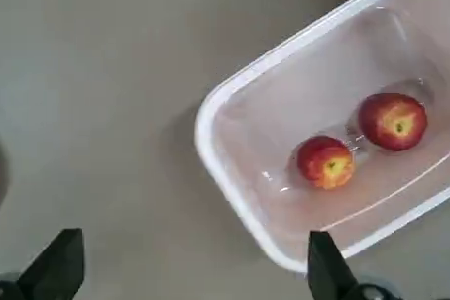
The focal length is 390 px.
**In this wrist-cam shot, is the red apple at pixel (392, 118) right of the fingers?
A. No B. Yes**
B

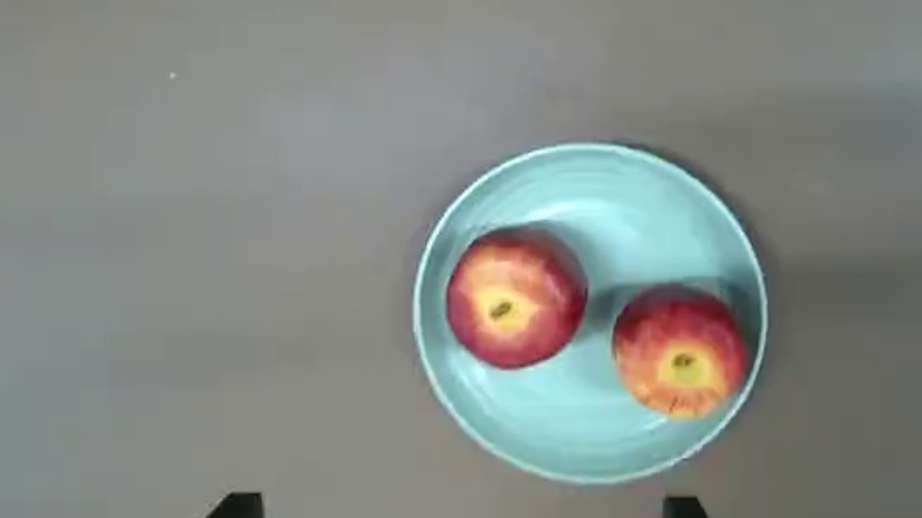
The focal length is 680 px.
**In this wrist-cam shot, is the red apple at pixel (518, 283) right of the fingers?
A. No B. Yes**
B

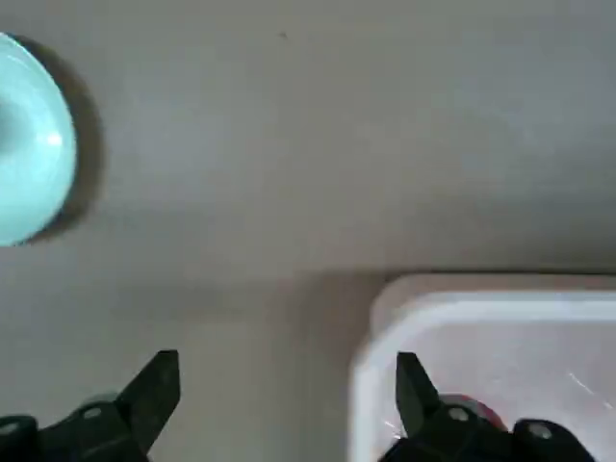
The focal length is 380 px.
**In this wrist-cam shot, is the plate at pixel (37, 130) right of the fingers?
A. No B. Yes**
A

